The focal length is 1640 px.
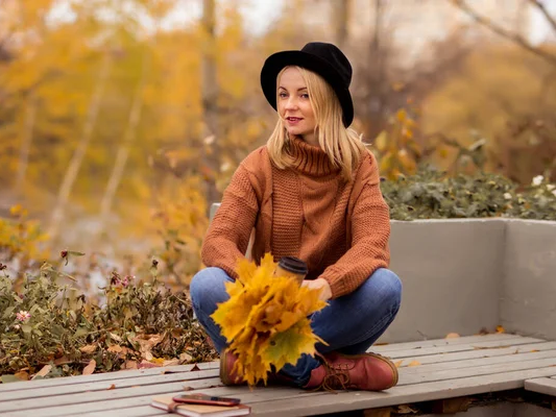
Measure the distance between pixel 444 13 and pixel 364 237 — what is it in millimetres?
28206

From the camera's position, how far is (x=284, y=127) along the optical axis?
6164 millimetres

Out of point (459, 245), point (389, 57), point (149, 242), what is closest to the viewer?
point (459, 245)

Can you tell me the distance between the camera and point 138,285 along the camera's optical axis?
766 centimetres

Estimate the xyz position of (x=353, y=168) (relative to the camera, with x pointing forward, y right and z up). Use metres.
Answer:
(6.16, 0.28, 0.15)

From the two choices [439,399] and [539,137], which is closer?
[439,399]

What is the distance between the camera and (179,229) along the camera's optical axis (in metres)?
11.8

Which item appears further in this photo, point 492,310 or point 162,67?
point 162,67

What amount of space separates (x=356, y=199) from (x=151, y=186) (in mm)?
29820

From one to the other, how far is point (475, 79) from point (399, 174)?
2351 cm

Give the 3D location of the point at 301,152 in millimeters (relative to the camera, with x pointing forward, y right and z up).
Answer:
(6113, 89, 208)

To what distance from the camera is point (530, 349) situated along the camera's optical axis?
776cm

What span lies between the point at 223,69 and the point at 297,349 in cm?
2741

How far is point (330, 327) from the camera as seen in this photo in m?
5.85

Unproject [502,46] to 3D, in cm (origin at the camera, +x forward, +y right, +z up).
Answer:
(3391, 464, 336)

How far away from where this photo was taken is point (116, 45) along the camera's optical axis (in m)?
34.9

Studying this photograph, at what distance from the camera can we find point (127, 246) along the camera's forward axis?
2783 cm

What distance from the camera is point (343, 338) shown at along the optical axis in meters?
5.87

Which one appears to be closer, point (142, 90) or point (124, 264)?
point (124, 264)

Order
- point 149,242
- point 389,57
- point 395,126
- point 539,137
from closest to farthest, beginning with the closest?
point 395,126 < point 539,137 < point 389,57 < point 149,242

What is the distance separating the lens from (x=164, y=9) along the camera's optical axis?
25555 mm

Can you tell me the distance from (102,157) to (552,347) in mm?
28860

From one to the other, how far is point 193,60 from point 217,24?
44.2ft
